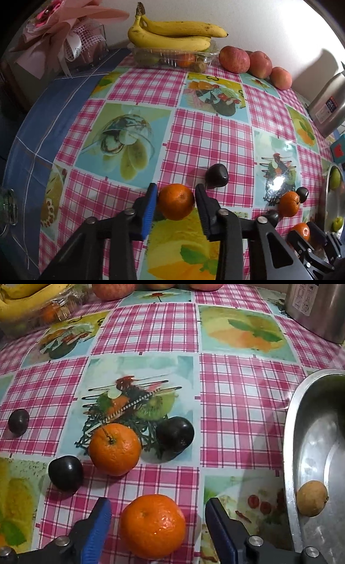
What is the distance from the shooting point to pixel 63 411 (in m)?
0.180

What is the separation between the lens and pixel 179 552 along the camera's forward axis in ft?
0.379

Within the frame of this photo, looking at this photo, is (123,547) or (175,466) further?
(175,466)

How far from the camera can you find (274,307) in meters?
0.277

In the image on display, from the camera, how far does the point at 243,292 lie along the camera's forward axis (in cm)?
30.6

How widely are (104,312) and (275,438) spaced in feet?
0.967

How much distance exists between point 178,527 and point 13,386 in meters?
0.268

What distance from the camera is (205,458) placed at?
14.9 cm

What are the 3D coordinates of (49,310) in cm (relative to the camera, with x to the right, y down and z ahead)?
(-20.4, -20.6, 26.5)

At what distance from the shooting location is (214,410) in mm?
170

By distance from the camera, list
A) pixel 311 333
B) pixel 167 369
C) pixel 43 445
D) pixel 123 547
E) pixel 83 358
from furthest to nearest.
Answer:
pixel 311 333 > pixel 83 358 > pixel 167 369 > pixel 43 445 > pixel 123 547

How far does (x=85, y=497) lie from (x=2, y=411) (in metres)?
0.176

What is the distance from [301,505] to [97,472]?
15.4 centimetres

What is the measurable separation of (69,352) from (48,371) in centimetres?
3.7

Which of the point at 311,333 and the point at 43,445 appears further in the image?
the point at 311,333

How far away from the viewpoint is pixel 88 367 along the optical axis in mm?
208

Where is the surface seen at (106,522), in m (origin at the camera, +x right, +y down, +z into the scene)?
(-0.036, 0.053, 0.097)

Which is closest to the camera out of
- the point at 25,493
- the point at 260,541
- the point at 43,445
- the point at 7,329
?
the point at 260,541

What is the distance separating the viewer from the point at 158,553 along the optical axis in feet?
0.311

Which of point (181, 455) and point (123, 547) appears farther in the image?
point (181, 455)

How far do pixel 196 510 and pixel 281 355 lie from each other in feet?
0.639

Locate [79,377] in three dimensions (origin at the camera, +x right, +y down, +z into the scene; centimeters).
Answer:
(-9.9, -5.4, 20.2)

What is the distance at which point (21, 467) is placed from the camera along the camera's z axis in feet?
0.496
